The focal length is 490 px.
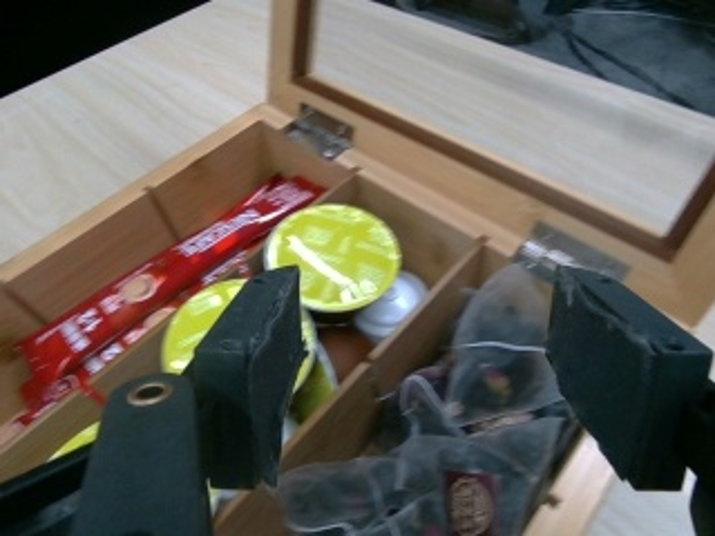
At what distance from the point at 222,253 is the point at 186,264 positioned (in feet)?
0.053

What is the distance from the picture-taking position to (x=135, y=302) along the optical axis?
21.1cm

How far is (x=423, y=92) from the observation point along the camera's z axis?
0.389 meters

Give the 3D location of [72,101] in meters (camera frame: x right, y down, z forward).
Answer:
(-0.242, -0.142, 0.425)

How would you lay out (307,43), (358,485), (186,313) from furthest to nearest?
(307,43)
(186,313)
(358,485)

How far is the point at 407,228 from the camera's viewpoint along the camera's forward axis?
222mm

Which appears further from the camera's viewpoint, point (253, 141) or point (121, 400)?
point (253, 141)

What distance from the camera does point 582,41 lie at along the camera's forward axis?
1572mm

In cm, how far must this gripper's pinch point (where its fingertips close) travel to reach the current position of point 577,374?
3.8

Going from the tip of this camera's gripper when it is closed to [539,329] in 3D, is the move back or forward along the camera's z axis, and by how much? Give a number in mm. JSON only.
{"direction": "forward", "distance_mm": 54}

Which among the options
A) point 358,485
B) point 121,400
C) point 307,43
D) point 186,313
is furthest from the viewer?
point 307,43

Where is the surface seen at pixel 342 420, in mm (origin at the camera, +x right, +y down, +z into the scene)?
(-5, 53, 170)

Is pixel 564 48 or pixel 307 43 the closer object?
pixel 307 43

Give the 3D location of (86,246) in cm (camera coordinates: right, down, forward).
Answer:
(-12.0, -0.9, 22.1)

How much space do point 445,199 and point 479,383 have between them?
0.267ft

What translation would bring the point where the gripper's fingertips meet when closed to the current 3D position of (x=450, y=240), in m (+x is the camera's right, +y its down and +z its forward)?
(0.025, -0.018, 0.094)

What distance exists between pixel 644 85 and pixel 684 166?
134.1cm

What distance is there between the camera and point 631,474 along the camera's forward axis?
72 mm

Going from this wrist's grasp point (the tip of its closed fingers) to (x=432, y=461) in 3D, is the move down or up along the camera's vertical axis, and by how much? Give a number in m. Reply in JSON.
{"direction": "down", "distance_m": 0.055}

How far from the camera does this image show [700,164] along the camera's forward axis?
1.024ft

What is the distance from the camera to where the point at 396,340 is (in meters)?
0.171

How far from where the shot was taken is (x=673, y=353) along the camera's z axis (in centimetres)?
6.5

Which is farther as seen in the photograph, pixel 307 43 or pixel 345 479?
pixel 307 43

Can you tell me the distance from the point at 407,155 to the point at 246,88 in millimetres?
249

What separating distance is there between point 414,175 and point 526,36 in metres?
1.632

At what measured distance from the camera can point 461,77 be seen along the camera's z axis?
0.398 meters

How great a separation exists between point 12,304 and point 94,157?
0.653ft
